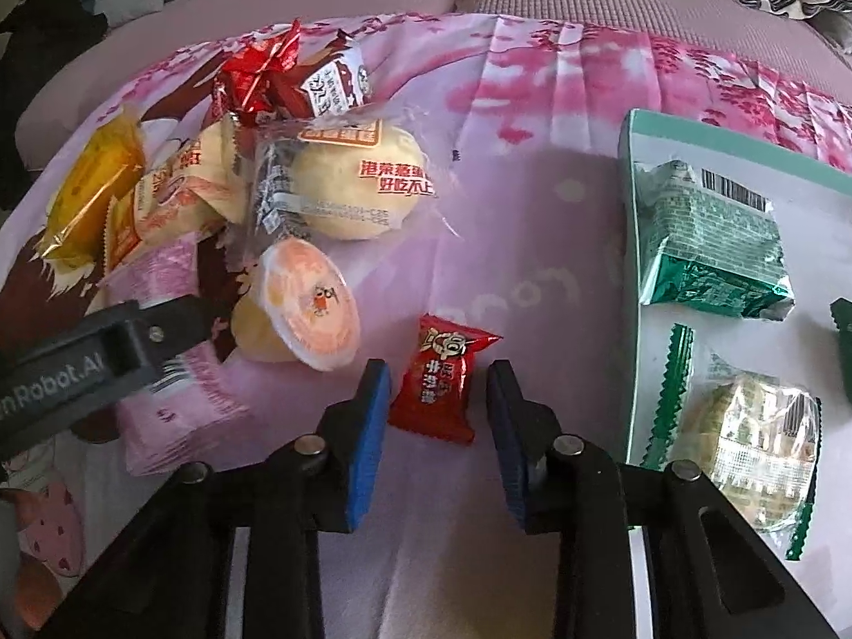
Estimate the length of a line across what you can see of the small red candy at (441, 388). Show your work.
Physical span ≈ 3.7 cm
Edges: (428, 437), (459, 325)
Span in the image = √((459 − 428)² + (437 − 325)²) = 116 px
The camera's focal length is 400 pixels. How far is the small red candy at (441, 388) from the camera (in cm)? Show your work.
Depth = focal length × physical span ÷ span in the image = 400 × 3.7 ÷ 116 = 12.8 cm
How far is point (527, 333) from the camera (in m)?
0.136
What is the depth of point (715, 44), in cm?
25.9
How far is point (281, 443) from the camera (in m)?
0.123
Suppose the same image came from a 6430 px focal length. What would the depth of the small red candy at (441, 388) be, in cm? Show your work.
Depth = focal length × physical span ÷ span in the image = 6430 × 3.7 ÷ 116 = 205.1 cm
